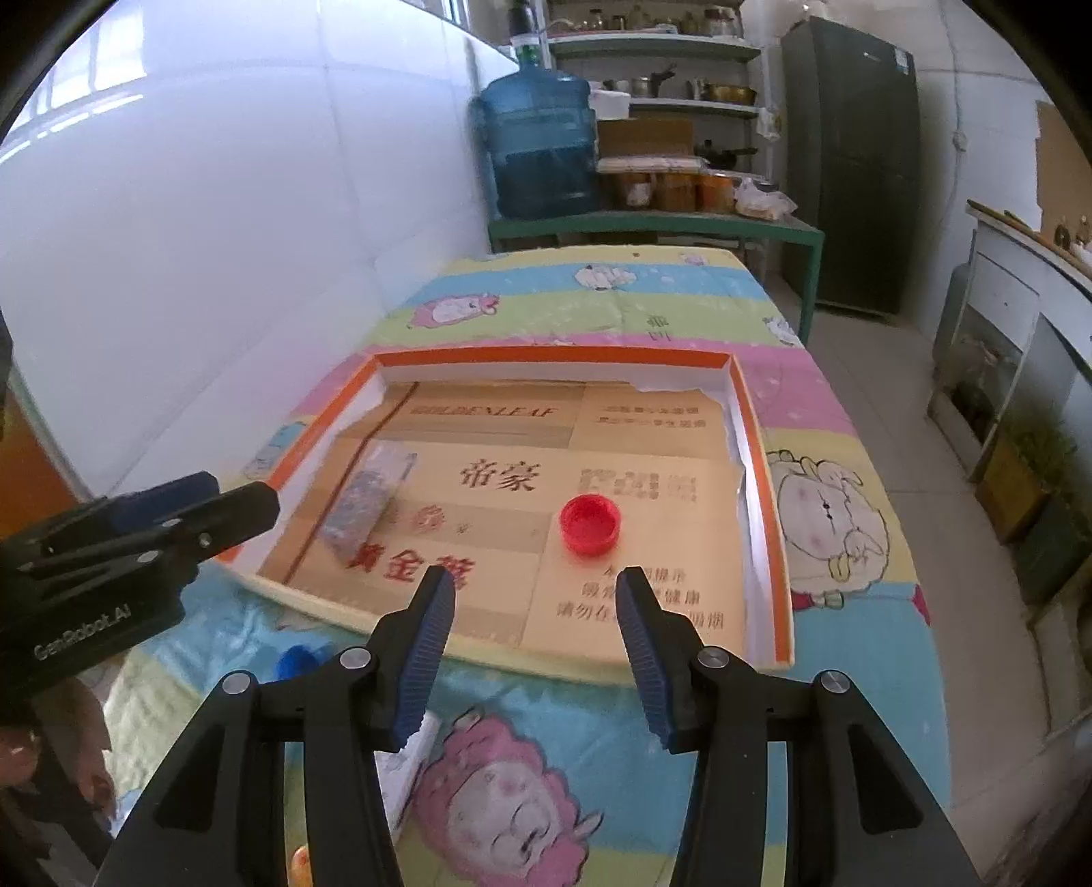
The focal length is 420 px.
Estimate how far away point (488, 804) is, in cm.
12.5
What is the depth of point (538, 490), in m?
0.240
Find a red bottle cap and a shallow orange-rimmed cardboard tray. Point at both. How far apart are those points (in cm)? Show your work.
Red bottle cap: pixel (589, 518), depth ≈ 21.6 cm
Shallow orange-rimmed cardboard tray: pixel (282, 565), depth ≈ 22.4 cm
Difference across the image ≈ 19.0 cm
Depth difference = 22.4 - 21.6 = 0.8 cm
Straight-line distance = sqrt(difference across the image^2 + depth difference^2) = sqrt(19.0^2 + 0.8^2) = 19.0 cm
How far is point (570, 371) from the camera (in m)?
0.317
